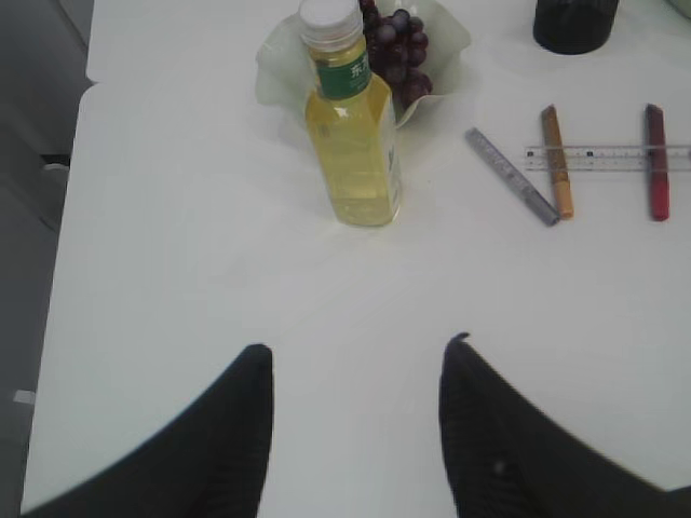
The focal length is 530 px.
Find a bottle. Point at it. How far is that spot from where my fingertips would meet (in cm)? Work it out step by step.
Where the fingertips would meet: pixel (356, 380), depth ≈ 12.0 cm
Bottle: pixel (349, 113), depth ≈ 38.3 cm
Ahead = object depth - fingertip depth = 38.3 - 12.0 = 26.3 cm
Right of the fingertips ≈ 0.0 cm
Down from the fingertips ≈ -12.3 cm
Distance = √(ahead² + right² + down²) = √(26.3² + 0.0² + (-12.3)²) = 29.0 cm
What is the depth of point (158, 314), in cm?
47.6
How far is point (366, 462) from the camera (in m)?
0.383
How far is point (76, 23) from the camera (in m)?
1.199
